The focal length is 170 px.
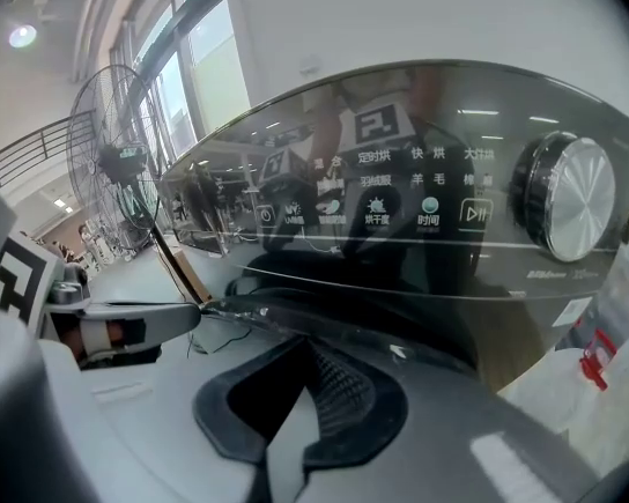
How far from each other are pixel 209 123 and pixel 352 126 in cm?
190.2

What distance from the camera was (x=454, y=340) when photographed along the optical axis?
0.419 feet

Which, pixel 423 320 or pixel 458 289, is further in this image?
pixel 423 320

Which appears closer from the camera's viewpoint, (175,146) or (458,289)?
(458,289)

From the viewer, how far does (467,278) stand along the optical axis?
0.090 m

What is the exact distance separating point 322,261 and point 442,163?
0.099m

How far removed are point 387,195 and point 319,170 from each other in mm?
41

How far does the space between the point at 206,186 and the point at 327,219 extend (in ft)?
0.430

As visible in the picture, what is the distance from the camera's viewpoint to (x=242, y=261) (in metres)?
0.189

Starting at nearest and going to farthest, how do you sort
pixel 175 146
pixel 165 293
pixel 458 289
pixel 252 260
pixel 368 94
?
1. pixel 368 94
2. pixel 458 289
3. pixel 252 260
4. pixel 165 293
5. pixel 175 146

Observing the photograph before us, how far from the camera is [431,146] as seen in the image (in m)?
0.067

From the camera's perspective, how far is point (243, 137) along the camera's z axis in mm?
105

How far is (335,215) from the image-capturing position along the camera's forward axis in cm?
10.8

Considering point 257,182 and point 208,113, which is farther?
point 208,113

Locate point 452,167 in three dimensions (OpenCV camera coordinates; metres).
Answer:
(0.067, -0.040, 0.067)

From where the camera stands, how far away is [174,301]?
4.085 ft

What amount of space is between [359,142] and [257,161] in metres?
0.071

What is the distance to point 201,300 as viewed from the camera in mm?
898

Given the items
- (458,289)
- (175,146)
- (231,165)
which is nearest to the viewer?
(458,289)

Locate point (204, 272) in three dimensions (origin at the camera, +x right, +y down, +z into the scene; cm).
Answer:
(-20.7, 3.9, 29.1)

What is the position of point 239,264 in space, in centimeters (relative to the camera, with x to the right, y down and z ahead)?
(-8.8, 1.5, 19.5)

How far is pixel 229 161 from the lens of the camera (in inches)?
4.79
